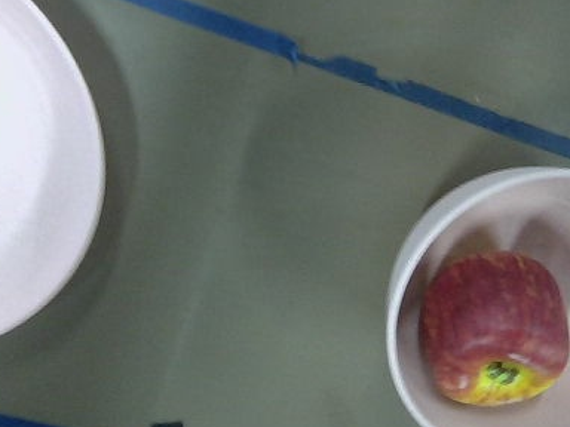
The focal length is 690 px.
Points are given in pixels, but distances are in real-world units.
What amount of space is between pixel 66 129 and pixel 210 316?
0.12 metres

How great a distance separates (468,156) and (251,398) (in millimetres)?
181

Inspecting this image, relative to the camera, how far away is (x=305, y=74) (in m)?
0.34

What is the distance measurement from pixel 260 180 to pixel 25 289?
0.12 meters

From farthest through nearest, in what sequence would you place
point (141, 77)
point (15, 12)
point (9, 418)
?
1. point (9, 418)
2. point (141, 77)
3. point (15, 12)

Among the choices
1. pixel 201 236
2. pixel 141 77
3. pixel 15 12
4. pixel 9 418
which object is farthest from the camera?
pixel 9 418

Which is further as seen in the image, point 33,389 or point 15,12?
point 33,389

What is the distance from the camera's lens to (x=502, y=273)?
0.32 metres

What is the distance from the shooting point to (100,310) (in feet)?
1.22

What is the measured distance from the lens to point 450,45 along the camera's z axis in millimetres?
336

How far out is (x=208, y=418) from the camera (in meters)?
0.40

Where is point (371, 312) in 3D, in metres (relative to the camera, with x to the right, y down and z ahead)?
(0.048, 0.055, 0.381)

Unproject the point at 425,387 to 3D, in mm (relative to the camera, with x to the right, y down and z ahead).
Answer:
(69, 86, 338)

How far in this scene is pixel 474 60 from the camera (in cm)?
33.9

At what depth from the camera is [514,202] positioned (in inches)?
14.03

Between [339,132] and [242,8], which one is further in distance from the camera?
[339,132]

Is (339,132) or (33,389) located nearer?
(339,132)

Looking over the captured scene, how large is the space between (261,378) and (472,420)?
117 millimetres

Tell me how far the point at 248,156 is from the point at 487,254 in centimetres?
13.2

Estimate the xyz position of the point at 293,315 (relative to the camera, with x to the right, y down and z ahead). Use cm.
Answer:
(0.5, 5.5, 37.8)

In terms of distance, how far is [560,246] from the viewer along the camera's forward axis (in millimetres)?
366

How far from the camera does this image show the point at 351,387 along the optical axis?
0.40 metres

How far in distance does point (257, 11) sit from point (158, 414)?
0.23 meters
